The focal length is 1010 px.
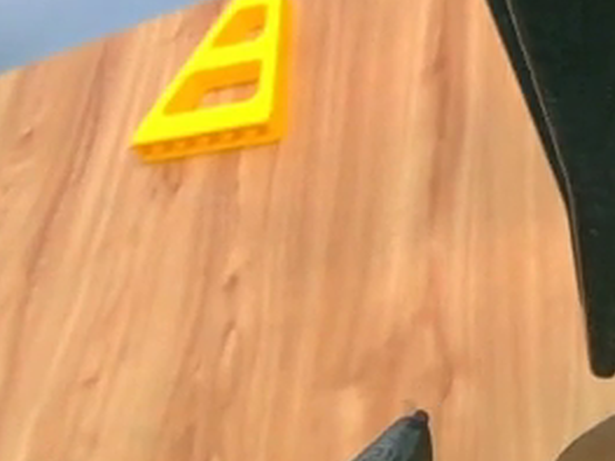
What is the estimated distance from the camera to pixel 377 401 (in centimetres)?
43.2

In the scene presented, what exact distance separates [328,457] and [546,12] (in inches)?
13.08

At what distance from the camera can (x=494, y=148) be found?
0.49m

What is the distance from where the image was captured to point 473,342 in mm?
424

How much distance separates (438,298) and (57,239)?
0.27 meters

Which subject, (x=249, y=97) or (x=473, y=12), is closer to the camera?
(x=473, y=12)

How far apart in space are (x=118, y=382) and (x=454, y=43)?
0.25 metres

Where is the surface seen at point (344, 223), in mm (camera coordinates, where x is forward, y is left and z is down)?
(515, -20, -3)

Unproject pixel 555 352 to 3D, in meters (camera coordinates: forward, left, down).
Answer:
(0.400, -0.100, 0.049)

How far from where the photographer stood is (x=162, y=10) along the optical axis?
81.9 cm

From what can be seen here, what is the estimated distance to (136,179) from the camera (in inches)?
24.83

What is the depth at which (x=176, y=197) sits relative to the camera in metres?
0.60

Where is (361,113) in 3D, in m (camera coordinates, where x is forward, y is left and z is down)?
(0.565, -0.031, -0.063)

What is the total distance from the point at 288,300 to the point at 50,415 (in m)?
0.13

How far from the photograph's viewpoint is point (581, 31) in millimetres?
119

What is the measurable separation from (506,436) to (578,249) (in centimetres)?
26.0

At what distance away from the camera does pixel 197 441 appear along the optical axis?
1.548 ft

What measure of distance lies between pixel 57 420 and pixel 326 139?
196 mm

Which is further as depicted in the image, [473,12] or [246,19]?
[246,19]

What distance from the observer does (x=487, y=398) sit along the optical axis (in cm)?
40.3

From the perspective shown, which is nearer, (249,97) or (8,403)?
(8,403)
